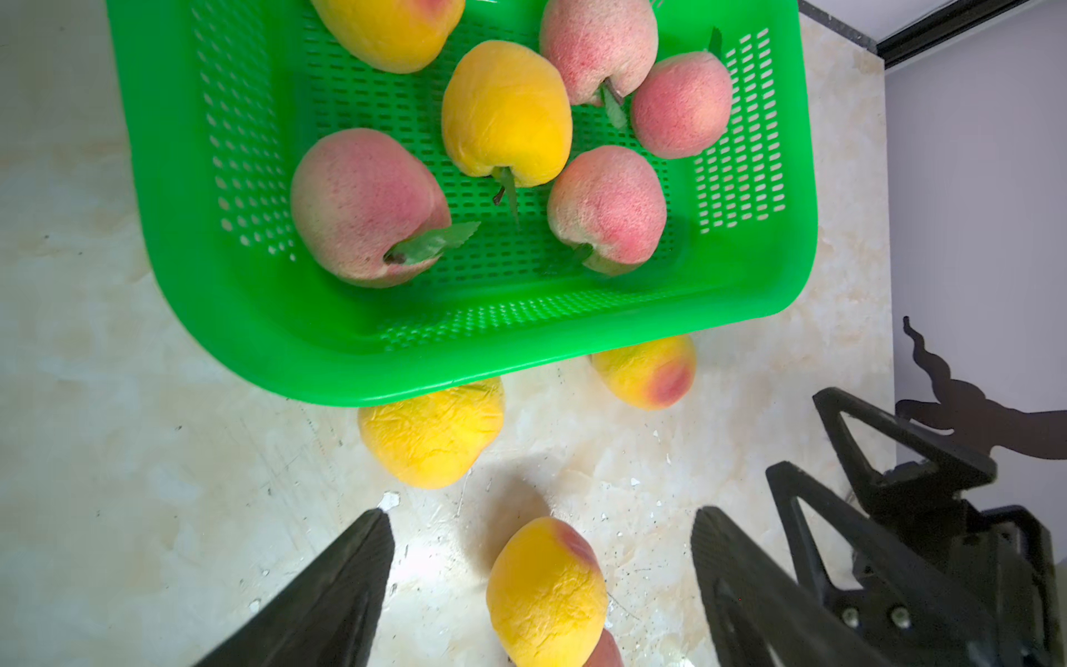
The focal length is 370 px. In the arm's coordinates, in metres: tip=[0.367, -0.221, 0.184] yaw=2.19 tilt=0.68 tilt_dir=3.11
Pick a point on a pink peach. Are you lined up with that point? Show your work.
Pink peach: pixel (368, 198)
Where the gripper would land if it went straight down: (448, 441)
Offset right in the image ~ -0.039 m
Offset up in the image ~ 0.104 m
Image right, in the arm's axes = (cos(yaw), sin(yaw)) = (cos(2.19), sin(2.19)) = (-0.580, 0.814)
Image up, in the arm's axes = (-sin(yaw), cos(yaw)) = (-0.814, -0.580)
Move = offset right * image right + offset up * image up = -0.039 * (-0.580, 0.814) + 0.104 * (-0.814, -0.580) = (-0.062, -0.092) m
Target = tip + move = (0.367, -0.221) + (-0.062, -0.092) = (0.305, -0.313) m
Distance to move = sqrt((-0.062)**2 + (-0.092)**2) = 0.111 m
Lined up (within 0.02 m)? 0.111 >= 0.02, so no
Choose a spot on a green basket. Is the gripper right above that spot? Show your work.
Green basket: pixel (239, 77)
Where the gripper would land if it went straight down: (448, 441)
Offset right in the image ~ -0.090 m
Offset up in the image ~ 0.153 m
Image right, in the arm's axes = (cos(yaw), sin(yaw)) = (cos(2.19), sin(2.19)) = (-0.580, 0.814)
Image up, in the arm's axes = (-sin(yaw), cos(yaw)) = (-0.814, -0.580)
Move = offset right * image right + offset up * image up = -0.090 * (-0.580, 0.814) + 0.153 * (-0.814, -0.580) = (-0.072, -0.162) m
Target = tip + move = (0.367, -0.221) + (-0.072, -0.162) = (0.295, -0.383) m
Distance to move = sqrt((-0.072)**2 + (-0.162)**2) = 0.177 m
Lined up (within 0.02 m)? 0.177 >= 0.02, so no
